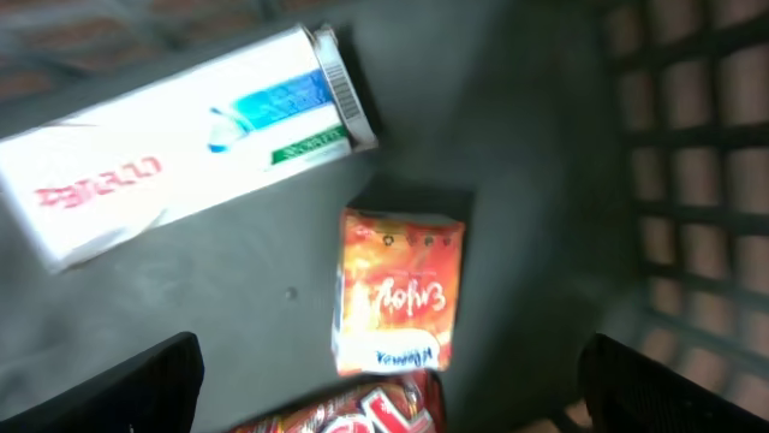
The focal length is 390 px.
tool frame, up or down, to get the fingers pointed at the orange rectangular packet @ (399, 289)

down

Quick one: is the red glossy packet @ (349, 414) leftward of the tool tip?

Yes.

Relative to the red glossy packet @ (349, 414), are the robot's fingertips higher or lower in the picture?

Higher.

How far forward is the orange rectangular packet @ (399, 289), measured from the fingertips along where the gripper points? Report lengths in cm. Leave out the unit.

6.8

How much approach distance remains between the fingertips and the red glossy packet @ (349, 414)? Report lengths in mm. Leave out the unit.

60

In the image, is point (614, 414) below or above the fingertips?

Below.

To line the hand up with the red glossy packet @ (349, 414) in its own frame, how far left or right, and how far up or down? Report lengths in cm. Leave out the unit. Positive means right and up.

[-1.8, -10.1]

